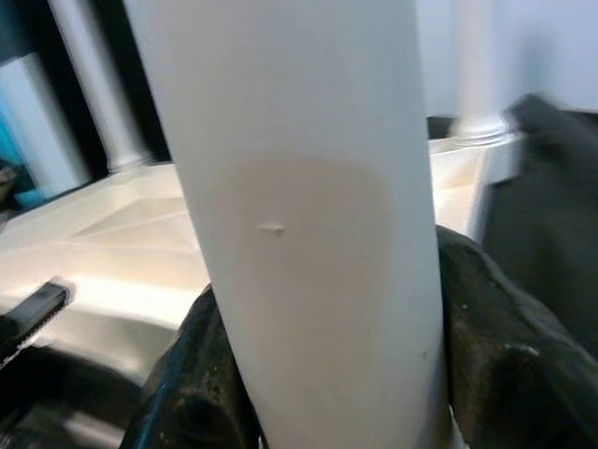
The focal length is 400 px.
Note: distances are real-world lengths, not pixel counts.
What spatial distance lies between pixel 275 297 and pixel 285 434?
2.4cm

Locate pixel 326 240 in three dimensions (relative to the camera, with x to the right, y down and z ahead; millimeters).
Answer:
(4, 2, 54)

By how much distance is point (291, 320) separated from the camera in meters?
0.056

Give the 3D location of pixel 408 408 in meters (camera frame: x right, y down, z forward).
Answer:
(0.017, 0.028, 0.062)

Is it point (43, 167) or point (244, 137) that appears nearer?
point (244, 137)

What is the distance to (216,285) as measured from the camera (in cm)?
6.2

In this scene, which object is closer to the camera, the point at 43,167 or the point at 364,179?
the point at 364,179

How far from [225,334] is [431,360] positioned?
3.3 centimetres

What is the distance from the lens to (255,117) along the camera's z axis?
0.053 meters

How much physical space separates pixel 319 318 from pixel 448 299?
0.075ft

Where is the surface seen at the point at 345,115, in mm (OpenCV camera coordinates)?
(6, -15, 53)

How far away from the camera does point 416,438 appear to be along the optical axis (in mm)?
64

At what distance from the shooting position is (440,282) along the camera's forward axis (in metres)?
0.066

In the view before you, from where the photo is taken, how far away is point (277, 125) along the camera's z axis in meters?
0.053

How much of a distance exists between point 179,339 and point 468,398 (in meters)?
0.046

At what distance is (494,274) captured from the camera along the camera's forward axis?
6.5 cm

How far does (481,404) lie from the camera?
5.9 cm

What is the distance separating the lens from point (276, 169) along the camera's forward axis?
2.11 inches

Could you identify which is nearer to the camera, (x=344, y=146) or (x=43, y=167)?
(x=344, y=146)
